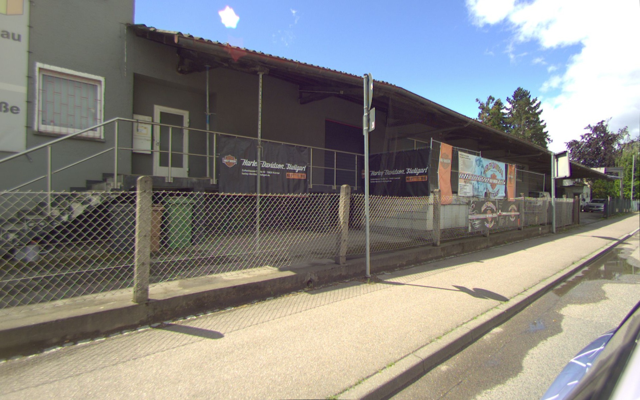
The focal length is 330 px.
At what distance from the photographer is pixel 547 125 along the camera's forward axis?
61590 millimetres

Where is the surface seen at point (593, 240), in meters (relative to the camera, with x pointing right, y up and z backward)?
(9.73, -1.48, -11.58)

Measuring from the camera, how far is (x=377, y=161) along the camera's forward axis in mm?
10760

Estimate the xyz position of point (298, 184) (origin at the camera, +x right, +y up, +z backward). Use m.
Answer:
(-0.49, 0.31, -9.32)

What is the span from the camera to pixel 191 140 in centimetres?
952

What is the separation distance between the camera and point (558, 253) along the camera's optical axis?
28.1 ft

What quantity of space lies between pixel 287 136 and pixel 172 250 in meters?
5.77

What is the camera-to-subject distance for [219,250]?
6.85m

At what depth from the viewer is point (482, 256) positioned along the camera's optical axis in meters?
7.75

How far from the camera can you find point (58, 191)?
7.09m

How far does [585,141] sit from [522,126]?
16.9 metres

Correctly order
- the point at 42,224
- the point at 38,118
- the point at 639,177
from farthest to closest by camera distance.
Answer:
the point at 639,177 > the point at 38,118 > the point at 42,224

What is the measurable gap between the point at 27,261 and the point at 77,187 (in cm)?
221

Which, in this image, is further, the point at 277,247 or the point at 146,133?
the point at 146,133

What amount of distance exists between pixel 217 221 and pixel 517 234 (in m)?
9.62

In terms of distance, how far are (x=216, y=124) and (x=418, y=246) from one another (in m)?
6.36

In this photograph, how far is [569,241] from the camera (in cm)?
1104

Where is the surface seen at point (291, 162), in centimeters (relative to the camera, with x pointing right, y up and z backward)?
(-68, 91, -918)

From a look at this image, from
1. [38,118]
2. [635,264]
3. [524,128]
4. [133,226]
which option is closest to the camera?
[133,226]

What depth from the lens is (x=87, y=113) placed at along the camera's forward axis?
299 inches

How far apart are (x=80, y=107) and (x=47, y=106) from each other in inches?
23.4

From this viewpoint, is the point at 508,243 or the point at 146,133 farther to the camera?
the point at 508,243

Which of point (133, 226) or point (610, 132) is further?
point (610, 132)
